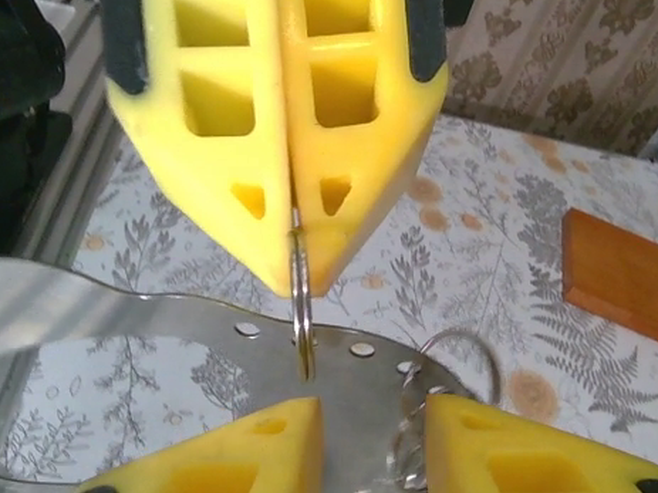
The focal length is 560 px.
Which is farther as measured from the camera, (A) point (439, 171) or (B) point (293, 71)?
(A) point (439, 171)

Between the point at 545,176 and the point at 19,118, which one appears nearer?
the point at 19,118

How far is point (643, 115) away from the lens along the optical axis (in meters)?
0.74

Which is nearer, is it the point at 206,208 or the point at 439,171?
the point at 206,208

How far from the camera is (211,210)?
0.08m

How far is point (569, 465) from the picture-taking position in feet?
0.23

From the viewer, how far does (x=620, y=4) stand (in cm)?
62.4

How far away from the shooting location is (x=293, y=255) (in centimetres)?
8.2

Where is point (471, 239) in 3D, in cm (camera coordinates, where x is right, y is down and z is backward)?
(12.9, -0.7, -49.6)

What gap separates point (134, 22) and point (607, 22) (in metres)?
0.71

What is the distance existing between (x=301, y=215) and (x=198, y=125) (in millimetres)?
22

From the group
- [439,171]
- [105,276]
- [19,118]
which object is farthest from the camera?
[439,171]

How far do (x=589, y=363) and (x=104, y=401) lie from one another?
1.133 feet

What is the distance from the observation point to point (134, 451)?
30.7 centimetres

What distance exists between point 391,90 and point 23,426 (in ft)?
0.98

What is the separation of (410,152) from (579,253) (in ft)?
1.52

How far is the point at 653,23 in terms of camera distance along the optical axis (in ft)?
2.10

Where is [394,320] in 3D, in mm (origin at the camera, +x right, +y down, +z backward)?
(49, 54, -410)

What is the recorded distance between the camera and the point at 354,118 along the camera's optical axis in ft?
0.30

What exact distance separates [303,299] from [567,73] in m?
0.72

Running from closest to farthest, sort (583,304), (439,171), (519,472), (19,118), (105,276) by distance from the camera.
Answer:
(519,472) → (19,118) → (105,276) → (583,304) → (439,171)

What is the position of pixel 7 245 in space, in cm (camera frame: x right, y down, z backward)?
(-20.7, -0.2, -37.1)

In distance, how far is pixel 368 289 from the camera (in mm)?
425
